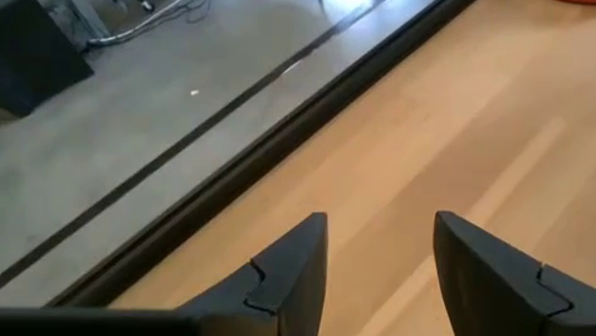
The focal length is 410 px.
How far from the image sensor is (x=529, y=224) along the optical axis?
0.815 ft

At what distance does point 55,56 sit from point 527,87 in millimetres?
2627

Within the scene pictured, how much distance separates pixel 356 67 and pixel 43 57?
2.496 metres

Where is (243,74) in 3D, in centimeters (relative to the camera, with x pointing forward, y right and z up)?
(207.9, -26.9, 46.8)

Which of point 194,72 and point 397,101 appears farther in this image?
point 194,72

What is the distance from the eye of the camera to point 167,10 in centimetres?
283.4

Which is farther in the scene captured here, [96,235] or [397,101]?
[96,235]

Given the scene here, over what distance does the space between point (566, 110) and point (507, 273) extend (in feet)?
0.964

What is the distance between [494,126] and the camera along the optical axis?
30.8 cm

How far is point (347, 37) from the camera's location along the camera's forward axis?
2.059 metres

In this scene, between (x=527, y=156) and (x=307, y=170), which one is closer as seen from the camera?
(x=527, y=156)

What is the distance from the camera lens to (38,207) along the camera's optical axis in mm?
1811

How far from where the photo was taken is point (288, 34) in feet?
7.323

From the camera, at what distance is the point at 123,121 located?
2.072m

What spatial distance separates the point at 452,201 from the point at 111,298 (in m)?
0.252

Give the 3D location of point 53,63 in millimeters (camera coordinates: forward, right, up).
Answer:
(2391, -1359, 585)

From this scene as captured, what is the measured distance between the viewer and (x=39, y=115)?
232.9cm

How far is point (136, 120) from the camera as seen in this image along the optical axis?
80.79 inches

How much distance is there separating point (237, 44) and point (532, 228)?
87.83 inches

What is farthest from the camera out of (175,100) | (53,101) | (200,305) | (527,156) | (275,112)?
(53,101)

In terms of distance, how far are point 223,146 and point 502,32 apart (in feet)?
4.801

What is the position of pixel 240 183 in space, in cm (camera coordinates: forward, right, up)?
(33.5, -4.5, -1.2)

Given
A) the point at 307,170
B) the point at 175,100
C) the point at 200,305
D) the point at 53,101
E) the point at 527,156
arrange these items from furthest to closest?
the point at 53,101
the point at 175,100
the point at 307,170
the point at 527,156
the point at 200,305
